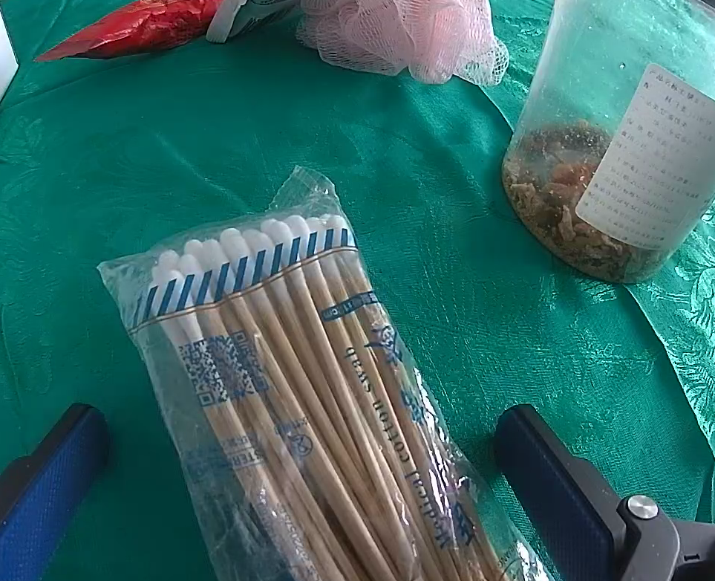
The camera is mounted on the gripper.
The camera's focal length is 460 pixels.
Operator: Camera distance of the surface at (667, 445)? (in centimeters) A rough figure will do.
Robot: Around 12 cm.
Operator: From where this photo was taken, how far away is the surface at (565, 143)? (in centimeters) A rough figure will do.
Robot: I'd say 13 cm.
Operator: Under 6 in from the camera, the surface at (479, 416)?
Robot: yes
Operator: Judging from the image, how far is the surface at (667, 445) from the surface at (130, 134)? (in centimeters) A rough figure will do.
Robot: It comes to 23 cm.
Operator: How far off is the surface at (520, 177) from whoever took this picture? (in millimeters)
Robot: Approximately 157 mm.
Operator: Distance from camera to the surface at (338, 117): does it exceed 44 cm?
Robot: no
